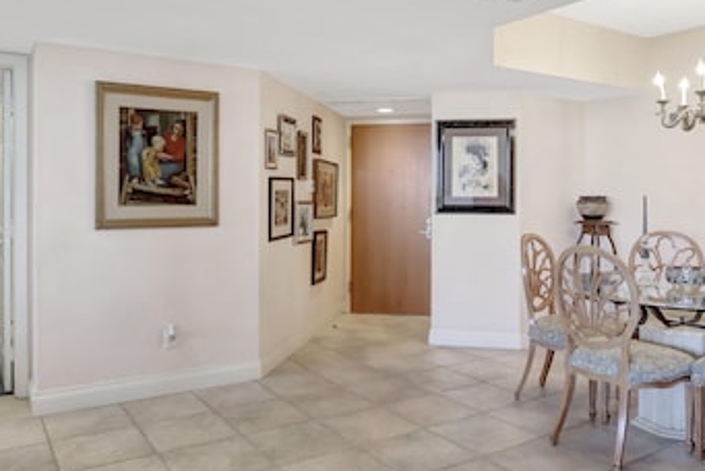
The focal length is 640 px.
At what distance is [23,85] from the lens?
148 inches

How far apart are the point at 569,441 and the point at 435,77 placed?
8.38 feet

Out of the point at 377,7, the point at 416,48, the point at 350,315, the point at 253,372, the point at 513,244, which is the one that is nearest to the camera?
the point at 377,7

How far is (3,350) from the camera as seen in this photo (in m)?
4.31

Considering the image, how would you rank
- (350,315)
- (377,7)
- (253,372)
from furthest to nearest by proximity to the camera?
(350,315) > (253,372) > (377,7)

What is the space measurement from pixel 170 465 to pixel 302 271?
250cm

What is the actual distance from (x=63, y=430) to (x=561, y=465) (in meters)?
2.55

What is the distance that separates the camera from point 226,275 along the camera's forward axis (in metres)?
4.24

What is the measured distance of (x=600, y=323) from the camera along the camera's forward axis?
3.12 metres

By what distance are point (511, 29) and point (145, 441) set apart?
3284mm

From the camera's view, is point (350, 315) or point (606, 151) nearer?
point (606, 151)

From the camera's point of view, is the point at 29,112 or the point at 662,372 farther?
the point at 29,112

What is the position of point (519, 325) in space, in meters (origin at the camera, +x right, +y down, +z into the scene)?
(1.35, 0.72, 5.19)

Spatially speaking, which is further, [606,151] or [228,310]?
[606,151]

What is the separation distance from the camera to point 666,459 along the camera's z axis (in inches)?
122

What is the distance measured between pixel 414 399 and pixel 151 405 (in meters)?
1.58

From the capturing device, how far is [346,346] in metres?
5.32

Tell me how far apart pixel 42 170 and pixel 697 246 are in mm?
4261

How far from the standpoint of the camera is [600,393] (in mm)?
3960

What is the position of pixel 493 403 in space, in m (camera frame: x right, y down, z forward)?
(0.84, 1.01, 3.87)

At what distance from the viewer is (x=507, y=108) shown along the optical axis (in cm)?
512

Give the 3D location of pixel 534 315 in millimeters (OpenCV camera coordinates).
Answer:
(1179, 512, 4172)

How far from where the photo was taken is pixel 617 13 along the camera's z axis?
4.30 meters
